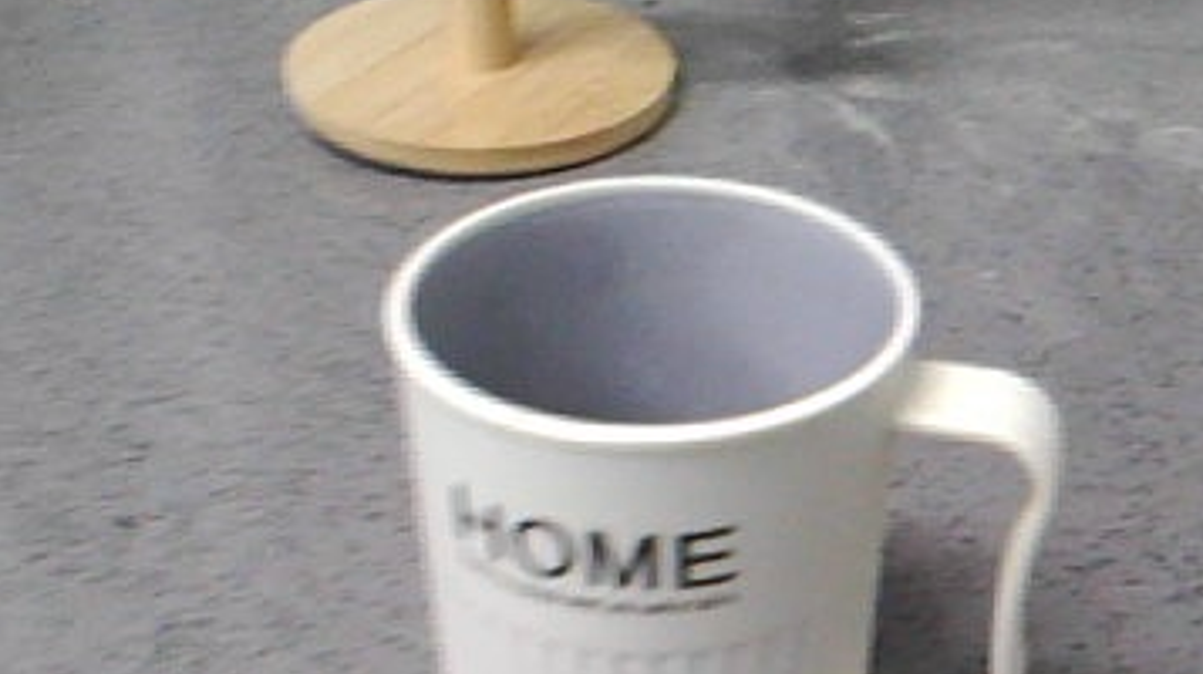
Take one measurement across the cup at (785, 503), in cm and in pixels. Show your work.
Real span ≈ 10.2 cm
Endpoints: (427, 561), (1059, 460)
Span in pixels = √((1059 - 427)² + (561 - 460)²) = 640 px
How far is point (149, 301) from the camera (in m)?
0.450
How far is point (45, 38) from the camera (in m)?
0.595
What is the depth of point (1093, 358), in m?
0.431
